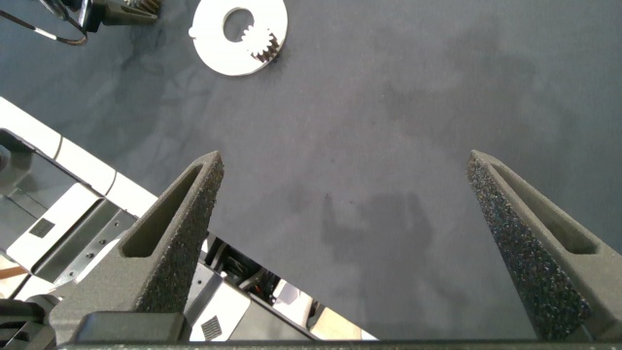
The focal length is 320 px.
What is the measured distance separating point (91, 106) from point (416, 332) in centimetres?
56.0

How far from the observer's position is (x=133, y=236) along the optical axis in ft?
0.271

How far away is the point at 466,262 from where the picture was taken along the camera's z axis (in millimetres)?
366

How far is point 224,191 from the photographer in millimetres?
432

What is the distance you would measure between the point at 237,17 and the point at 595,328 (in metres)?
0.472

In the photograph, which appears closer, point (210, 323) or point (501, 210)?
point (501, 210)

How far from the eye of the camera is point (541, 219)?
9.2 centimetres

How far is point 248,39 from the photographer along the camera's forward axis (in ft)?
1.343

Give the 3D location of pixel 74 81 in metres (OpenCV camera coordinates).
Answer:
(-0.377, -0.148, 0.490)

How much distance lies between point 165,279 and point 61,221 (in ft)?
1.771

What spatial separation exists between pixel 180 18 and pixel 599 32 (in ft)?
1.704

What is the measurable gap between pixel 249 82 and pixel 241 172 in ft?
0.403

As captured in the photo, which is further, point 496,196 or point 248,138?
point 248,138

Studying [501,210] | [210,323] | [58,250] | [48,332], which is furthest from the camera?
[58,250]

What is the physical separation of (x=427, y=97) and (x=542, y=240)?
0.326 m

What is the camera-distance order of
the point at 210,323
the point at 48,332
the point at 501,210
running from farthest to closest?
1. the point at 210,323
2. the point at 48,332
3. the point at 501,210

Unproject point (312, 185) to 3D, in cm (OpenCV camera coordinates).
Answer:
(-0.4, 1.2, 40.6)

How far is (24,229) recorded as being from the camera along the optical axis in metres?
0.476

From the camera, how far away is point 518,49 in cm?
35.8

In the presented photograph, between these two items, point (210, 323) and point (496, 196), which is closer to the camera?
point (496, 196)

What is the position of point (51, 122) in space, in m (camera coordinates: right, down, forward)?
(-0.421, -0.085, 0.498)

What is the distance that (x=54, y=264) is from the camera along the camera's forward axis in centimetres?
47.5

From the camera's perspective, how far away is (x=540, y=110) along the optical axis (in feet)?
1.155
